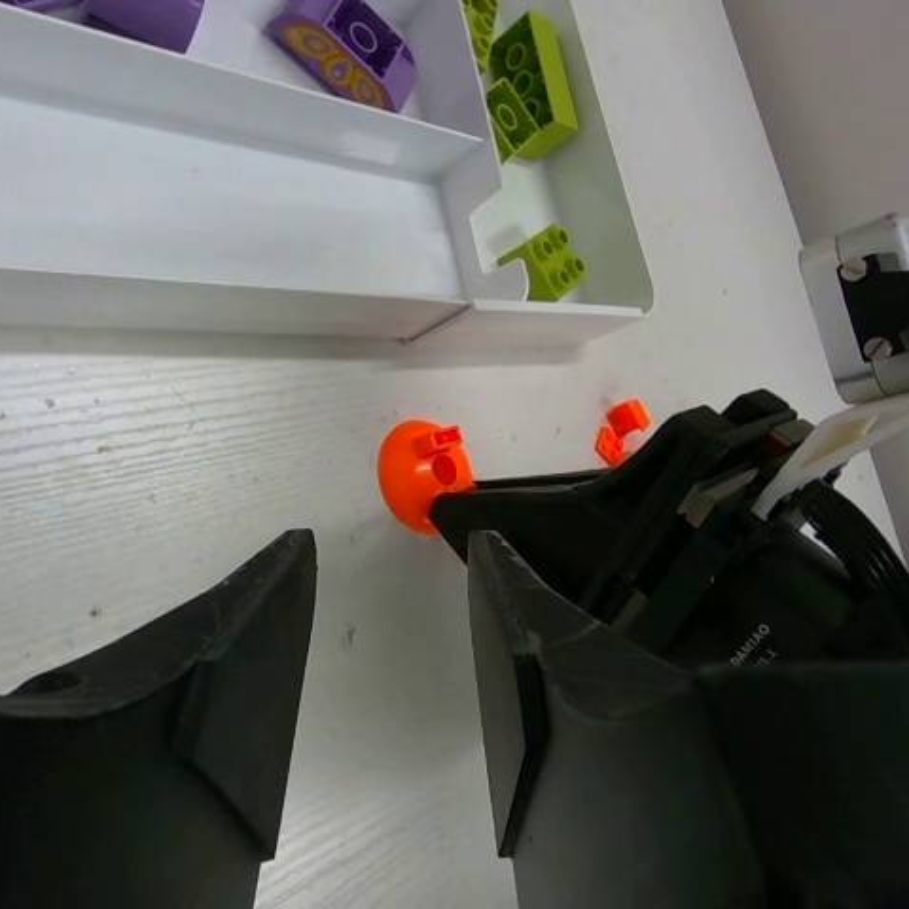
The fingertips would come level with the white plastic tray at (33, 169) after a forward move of 13.2 cm.
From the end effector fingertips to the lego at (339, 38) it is 23.1 cm.
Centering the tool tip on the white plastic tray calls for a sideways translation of 11.6 cm left.
